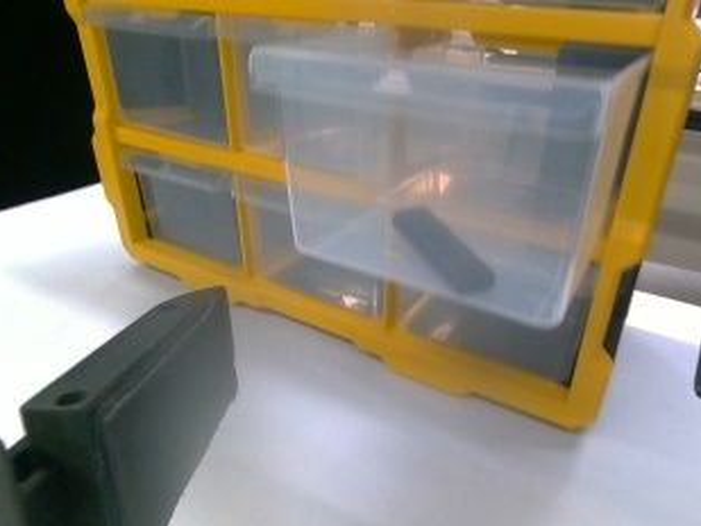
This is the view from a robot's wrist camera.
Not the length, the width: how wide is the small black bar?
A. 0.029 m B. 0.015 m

B

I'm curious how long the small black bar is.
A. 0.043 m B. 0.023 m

A

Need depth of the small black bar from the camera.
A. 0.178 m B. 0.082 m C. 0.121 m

A

